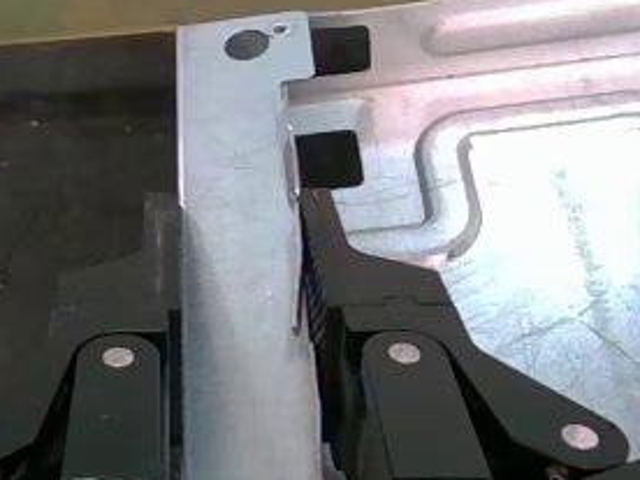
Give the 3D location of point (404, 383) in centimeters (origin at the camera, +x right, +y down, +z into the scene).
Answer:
(0.9, 1.6, 11.7)

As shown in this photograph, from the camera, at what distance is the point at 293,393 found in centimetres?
14.2

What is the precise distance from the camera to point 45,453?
11.1 cm

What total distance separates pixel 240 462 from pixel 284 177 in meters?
0.05

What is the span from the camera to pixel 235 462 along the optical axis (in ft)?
0.44

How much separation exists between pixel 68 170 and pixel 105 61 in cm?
4.0

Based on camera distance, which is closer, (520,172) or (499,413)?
(499,413)

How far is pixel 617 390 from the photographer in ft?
0.60

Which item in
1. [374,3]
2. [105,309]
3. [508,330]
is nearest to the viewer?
[105,309]

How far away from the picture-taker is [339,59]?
214 millimetres

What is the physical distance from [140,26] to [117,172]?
57 mm

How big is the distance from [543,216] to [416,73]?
0.04 metres

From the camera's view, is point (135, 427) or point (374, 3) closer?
point (135, 427)

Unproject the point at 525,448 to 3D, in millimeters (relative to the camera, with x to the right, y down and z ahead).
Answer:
(21, 22, 111)

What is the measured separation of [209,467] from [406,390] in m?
0.03

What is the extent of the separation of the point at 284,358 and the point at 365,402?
0.03 m

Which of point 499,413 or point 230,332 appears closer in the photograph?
point 499,413

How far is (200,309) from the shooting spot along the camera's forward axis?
15.2 centimetres

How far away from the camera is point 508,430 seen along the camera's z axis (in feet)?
0.37

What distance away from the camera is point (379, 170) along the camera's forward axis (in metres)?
0.21

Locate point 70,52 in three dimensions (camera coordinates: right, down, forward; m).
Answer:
(-0.074, -0.056, 0.292)

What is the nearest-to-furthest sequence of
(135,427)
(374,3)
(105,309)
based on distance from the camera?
(135,427) < (105,309) < (374,3)

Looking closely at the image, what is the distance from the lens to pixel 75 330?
12.7 cm
